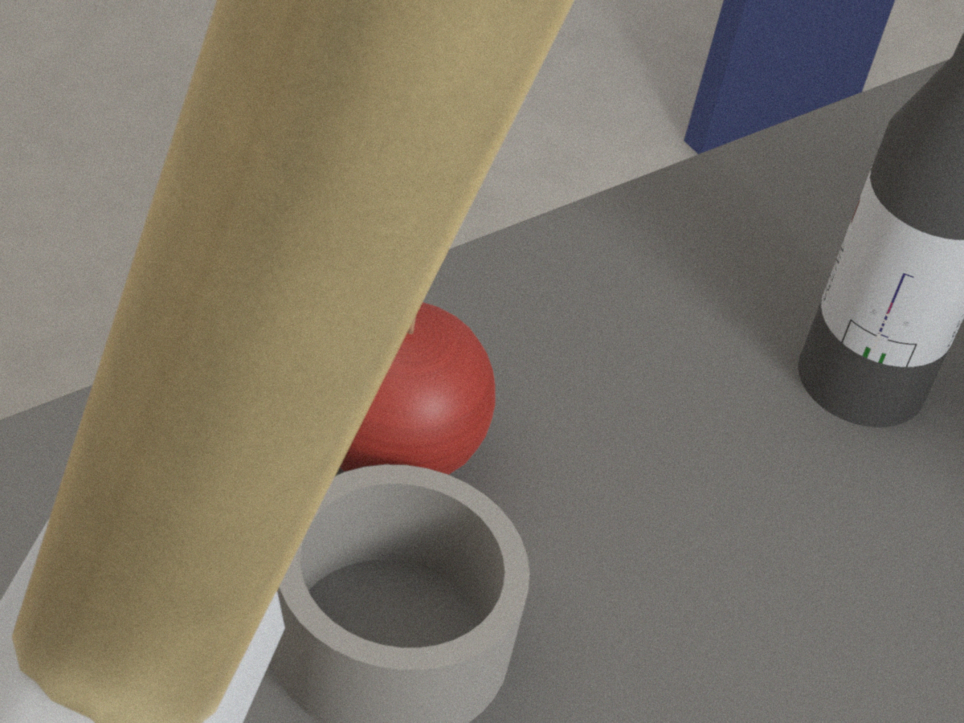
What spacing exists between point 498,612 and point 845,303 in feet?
0.750

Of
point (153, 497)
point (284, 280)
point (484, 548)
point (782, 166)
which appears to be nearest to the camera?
point (284, 280)

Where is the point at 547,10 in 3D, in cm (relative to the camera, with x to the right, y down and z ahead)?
(1.1, -6.0, 32.7)

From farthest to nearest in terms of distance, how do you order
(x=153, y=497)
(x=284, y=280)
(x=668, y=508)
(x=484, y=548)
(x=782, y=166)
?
(x=782, y=166) > (x=668, y=508) > (x=484, y=548) > (x=153, y=497) > (x=284, y=280)

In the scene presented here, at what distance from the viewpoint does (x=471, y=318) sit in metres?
0.866

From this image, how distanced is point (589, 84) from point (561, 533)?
1.635 meters

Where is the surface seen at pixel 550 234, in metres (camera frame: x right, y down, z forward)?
(0.033, -0.061, 0.913)

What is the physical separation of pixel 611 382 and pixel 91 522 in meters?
0.432

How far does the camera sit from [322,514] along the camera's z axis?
719 millimetres

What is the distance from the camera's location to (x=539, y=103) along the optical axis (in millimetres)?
2326

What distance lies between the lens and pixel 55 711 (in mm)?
495

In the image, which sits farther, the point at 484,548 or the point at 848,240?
the point at 848,240

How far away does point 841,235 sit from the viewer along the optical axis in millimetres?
943

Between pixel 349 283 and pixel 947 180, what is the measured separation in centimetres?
44.4

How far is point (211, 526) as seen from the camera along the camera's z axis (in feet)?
1.406

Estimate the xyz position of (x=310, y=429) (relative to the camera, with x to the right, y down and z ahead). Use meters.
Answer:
(-0.037, 0.014, 0.407)

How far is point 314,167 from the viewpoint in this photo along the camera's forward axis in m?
0.344

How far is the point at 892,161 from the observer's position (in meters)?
0.770

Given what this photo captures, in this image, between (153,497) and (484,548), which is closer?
(153,497)

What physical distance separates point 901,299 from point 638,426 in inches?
4.95

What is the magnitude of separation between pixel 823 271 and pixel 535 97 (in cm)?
144.1

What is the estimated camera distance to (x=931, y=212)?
0.765 m
